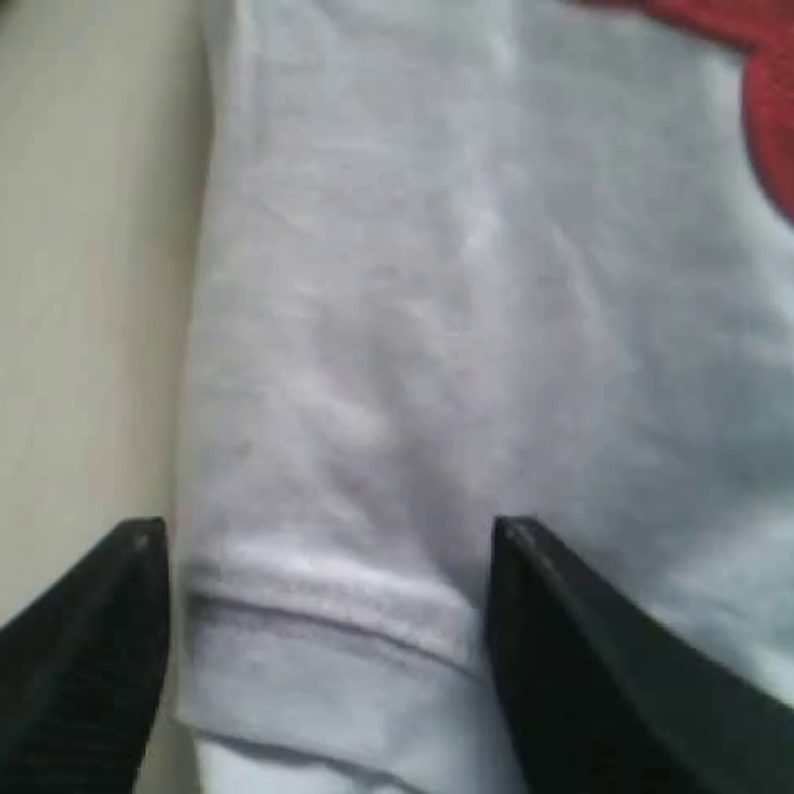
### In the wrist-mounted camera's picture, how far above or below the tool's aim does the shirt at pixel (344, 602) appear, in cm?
Down 0.1 centimetres.

